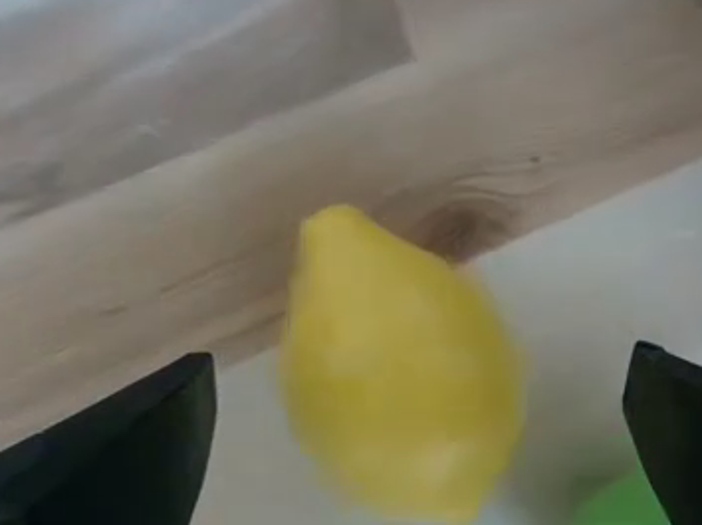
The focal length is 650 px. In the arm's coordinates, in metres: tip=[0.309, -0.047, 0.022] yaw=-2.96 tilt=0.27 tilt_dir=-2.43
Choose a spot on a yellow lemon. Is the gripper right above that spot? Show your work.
Yellow lemon: pixel (399, 389)
Spot straight below the gripper: (416, 378)
Gap right in the image ≈ -0.005 m
Gap up in the image ≈ 0.000 m
Image right, in the arm's axes = (cos(yaw), sin(yaw)) = (cos(-2.96), sin(-2.96)) = (-0.984, -0.181)
Image up, in the arm's axes = (-sin(yaw), cos(yaw)) = (0.181, -0.984)
Move = gap right × image right + gap up × image up = -0.005 × (-0.984, -0.181) + 0.000 × (0.181, -0.984) = (0.005, 0.001) m
Target = tip + move = (0.309, -0.047) + (0.005, 0.001) = (0.314, -0.046) m
Length of the move = √(0.005² + 0.001²) = 0.005 m
Lined up (within 0.02 m)? 0.005 < 0.02, so yes
